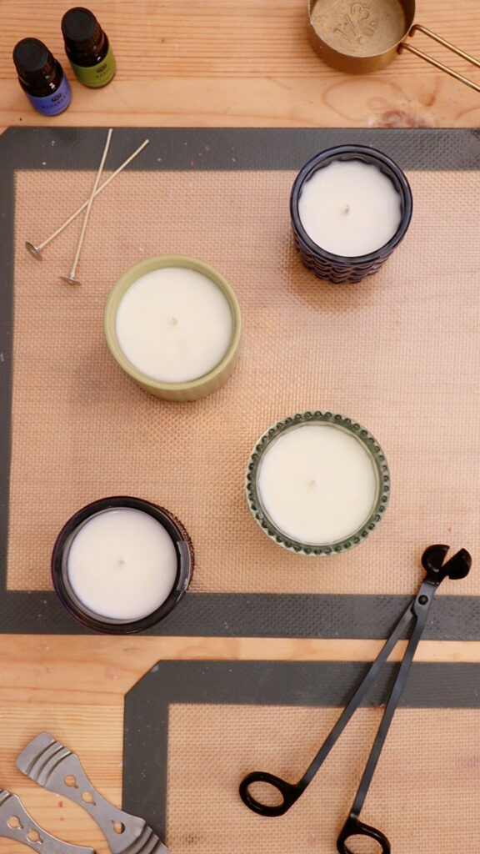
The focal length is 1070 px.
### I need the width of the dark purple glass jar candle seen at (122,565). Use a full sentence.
The physical width of the dark purple glass jar candle seen at (122,565) comes out to 76 millimeters.

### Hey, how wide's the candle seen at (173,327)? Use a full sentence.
To fit around the candle seen at (173,327), the fingers should spread 76 millimeters.

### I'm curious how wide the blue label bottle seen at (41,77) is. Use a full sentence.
In reality, the blue label bottle seen at (41,77) is 26 millimeters wide.

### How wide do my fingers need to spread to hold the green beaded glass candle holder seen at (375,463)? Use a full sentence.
To grasp the green beaded glass candle holder seen at (375,463), the gripper must open about 80 millimeters.

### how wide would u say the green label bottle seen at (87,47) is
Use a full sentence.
To grasp the green label bottle seen at (87,47), the gripper must open about 25 millimeters.

